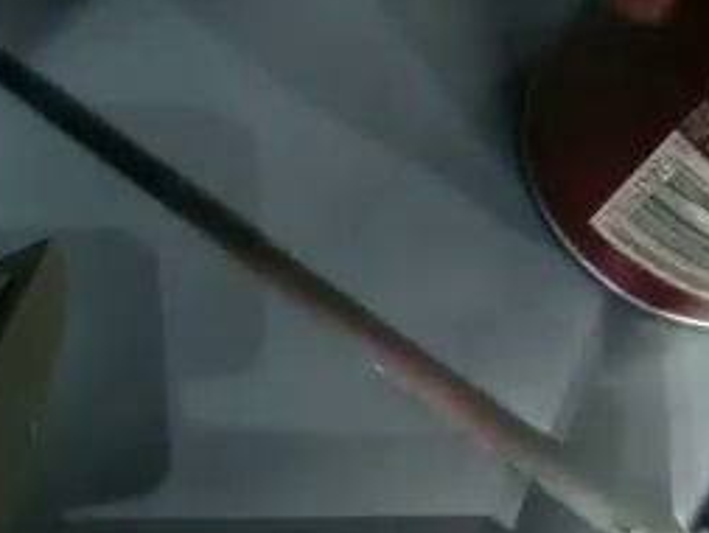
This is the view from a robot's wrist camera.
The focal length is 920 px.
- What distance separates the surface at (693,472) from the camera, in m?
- 0.149 meters
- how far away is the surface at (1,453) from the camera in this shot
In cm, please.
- 10.2 centimeters
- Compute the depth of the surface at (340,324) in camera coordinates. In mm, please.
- 154 millimeters
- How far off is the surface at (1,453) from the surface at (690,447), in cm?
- 10.6 centimeters
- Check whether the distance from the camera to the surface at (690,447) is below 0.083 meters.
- No
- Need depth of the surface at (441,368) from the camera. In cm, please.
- 15.2 centimeters
